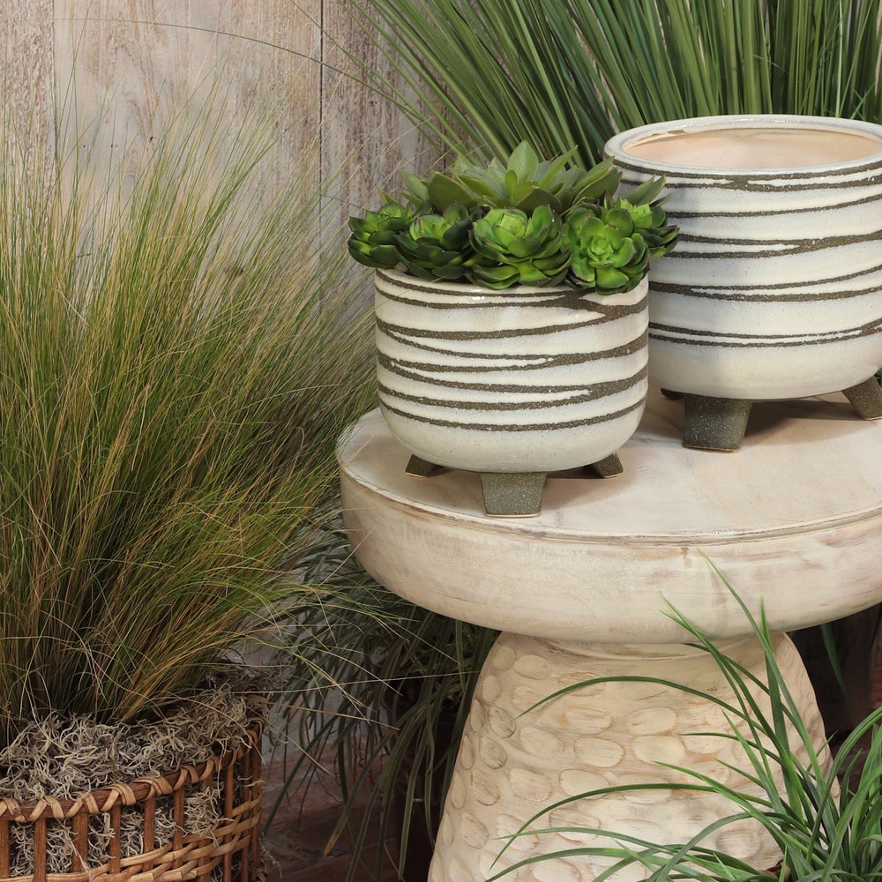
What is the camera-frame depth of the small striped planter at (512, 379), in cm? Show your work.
Opposite edges: (378, 392), (647, 392)
Physical size across the view ≈ 16.2 cm
Size in pixels = 647 - 378 = 269 px
Focal length ≈ 3300 px
Distance from the camera = focal length × physical size / size in pixels = 3300 × 16.2 / 269 = 198.7 cm
